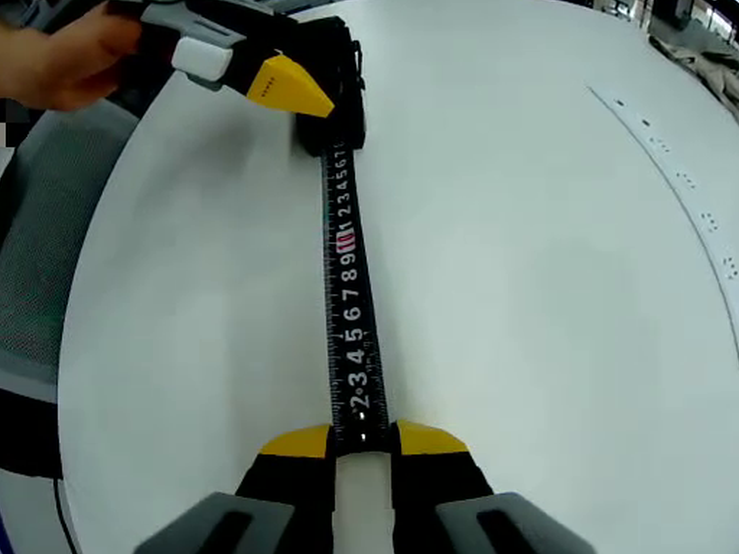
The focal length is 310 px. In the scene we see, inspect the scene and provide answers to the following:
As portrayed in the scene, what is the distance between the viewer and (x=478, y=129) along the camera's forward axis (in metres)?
0.192

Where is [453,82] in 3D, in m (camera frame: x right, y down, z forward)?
(0.075, -0.171, 0.223)

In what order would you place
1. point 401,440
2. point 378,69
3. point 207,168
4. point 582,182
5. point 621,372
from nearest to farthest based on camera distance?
point 401,440 < point 621,372 < point 582,182 < point 207,168 < point 378,69

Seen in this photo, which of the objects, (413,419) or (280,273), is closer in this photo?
(413,419)

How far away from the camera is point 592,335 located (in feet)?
0.407

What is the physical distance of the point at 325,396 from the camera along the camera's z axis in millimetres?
135

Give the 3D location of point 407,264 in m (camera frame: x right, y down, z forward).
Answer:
(0.020, -0.006, 0.156)

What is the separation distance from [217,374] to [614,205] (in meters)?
0.266

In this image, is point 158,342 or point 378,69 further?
point 378,69

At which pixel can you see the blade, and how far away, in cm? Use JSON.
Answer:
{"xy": [348, 297], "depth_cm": 13.1}

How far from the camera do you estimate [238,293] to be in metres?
0.166

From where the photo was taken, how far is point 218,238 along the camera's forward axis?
0.612 feet

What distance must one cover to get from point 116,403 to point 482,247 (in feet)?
0.863

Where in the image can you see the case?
(331,119)

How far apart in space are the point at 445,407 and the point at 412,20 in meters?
0.454

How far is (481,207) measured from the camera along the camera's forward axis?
16.4 cm

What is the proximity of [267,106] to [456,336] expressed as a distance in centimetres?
15.5

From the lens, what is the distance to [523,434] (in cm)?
11.3

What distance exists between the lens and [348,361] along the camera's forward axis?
12.0 centimetres
